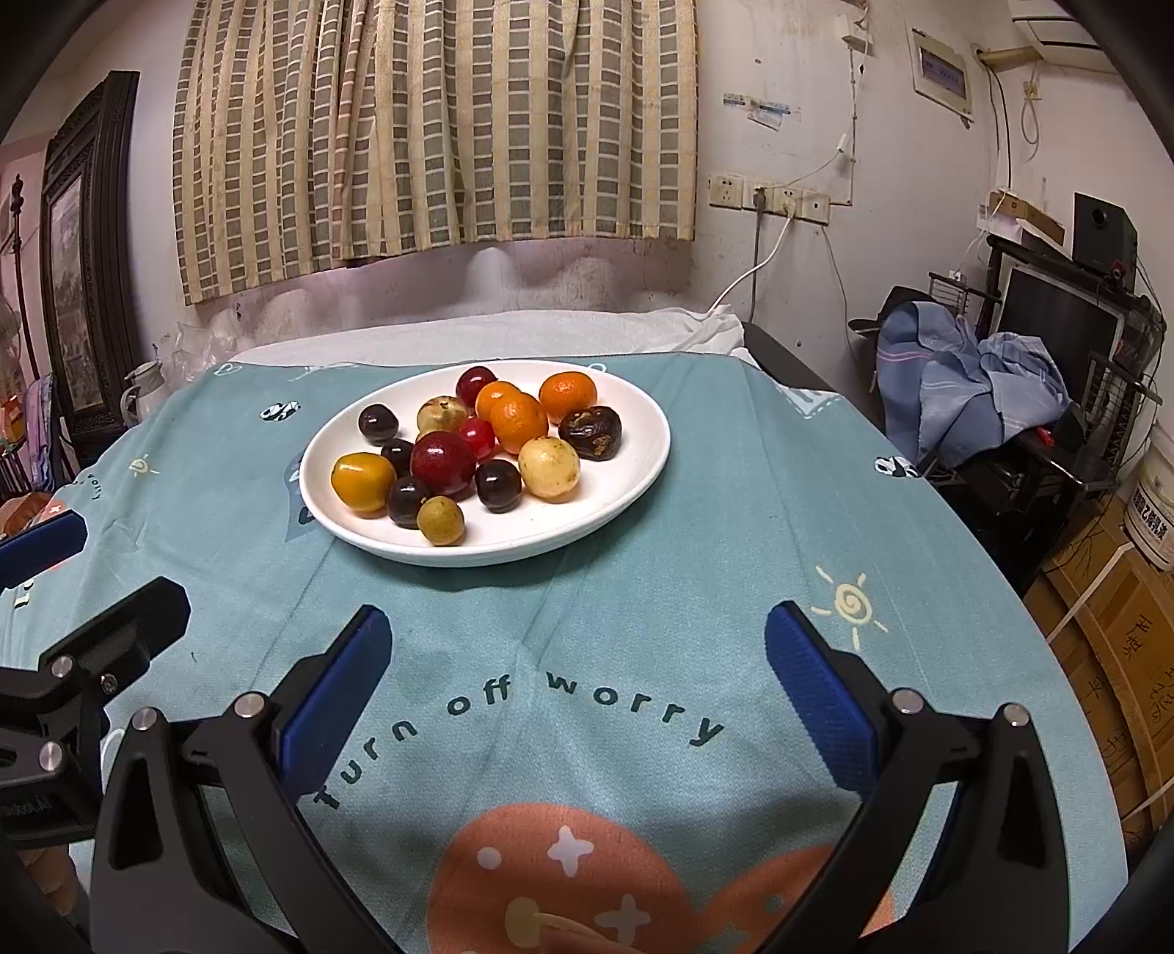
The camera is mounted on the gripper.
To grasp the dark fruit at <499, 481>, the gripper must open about 0.027 meters.
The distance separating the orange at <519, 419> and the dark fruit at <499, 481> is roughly 0.059 meters.
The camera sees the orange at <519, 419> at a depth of 0.302 meters.
